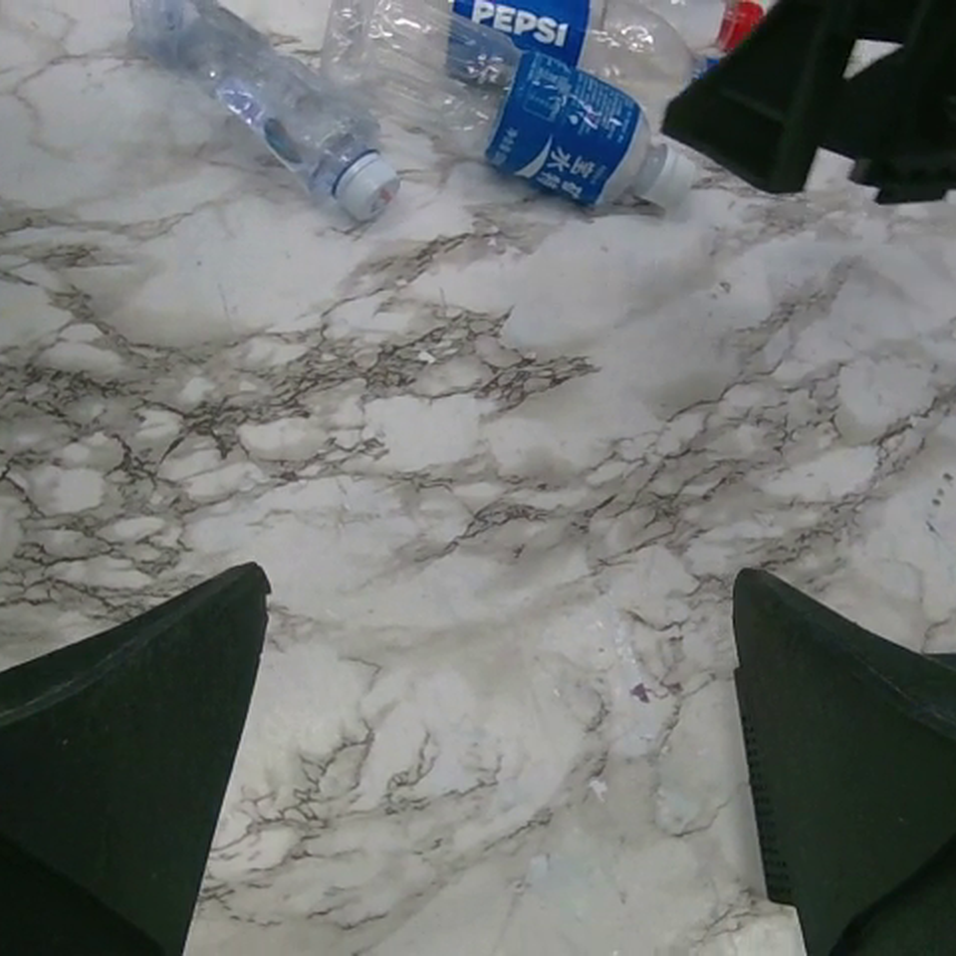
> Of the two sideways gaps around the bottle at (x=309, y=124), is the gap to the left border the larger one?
no
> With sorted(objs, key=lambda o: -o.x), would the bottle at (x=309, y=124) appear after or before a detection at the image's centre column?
after
